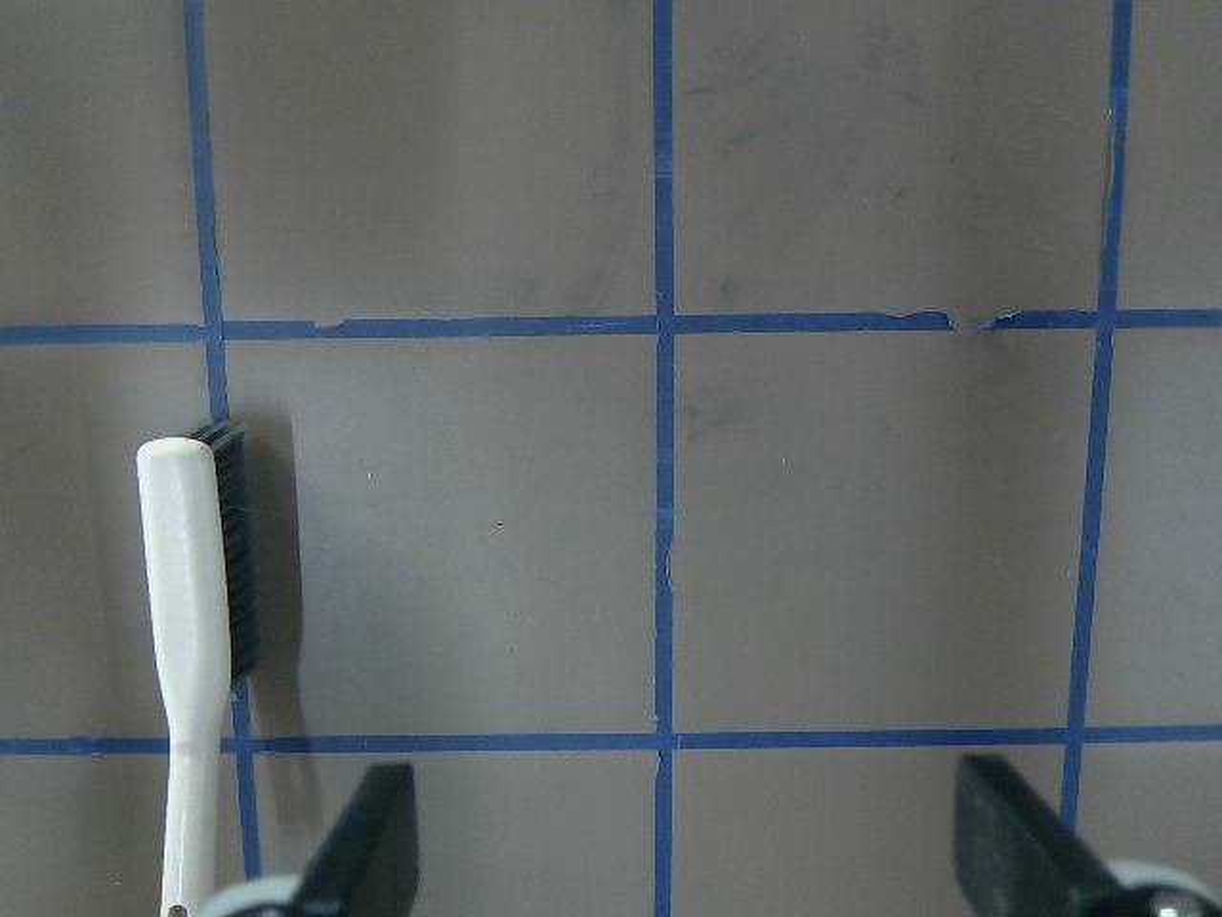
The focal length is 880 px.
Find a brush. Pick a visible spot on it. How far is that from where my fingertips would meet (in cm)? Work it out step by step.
Where the fingertips would meet: pixel (682, 784), depth ≈ 16.0 cm
Brush: pixel (193, 478), depth ≈ 43.2 cm
Forward = object depth − fingertip depth = 43.2 − 16.0 = 27.2 cm
Right of the fingertips ≈ -22.1 cm
Down from the fingertips ≈ -4.7 cm
Total distance = √(forward² + right² + down²) = √(27.2² + (-22.1)² + (-4.7)²) = 35.4 cm
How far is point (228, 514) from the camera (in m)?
0.47
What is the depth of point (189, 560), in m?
0.44
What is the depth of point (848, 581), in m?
0.50
